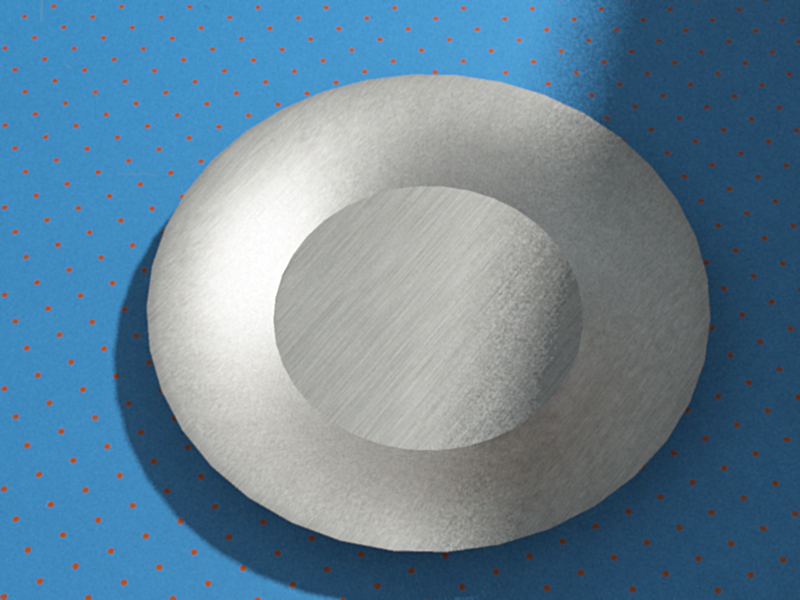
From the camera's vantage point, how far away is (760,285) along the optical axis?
19.93 inches

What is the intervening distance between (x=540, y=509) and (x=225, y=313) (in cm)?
10.8

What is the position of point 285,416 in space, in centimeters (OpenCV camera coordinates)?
(-3.2, 3.2, 47.6)

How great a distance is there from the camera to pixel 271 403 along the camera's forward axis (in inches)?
18.81

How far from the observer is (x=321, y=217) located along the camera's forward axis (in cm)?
51.6

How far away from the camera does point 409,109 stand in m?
0.53

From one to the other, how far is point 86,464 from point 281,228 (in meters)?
0.09

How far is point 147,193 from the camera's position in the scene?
52.8cm

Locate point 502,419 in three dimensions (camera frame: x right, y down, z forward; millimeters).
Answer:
(29, 33, 479)

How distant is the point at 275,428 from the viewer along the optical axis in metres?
0.47

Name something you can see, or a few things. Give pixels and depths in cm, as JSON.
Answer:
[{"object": "plate", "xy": [428, 312], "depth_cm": 49.8}]

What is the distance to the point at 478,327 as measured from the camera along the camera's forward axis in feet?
1.63

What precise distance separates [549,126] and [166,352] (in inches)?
5.37

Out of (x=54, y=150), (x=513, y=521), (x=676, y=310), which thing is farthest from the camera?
(x=54, y=150)

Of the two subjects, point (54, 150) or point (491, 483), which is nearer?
point (491, 483)

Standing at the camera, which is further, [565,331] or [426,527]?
[565,331]

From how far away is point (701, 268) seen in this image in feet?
1.61

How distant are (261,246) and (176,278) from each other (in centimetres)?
2.8
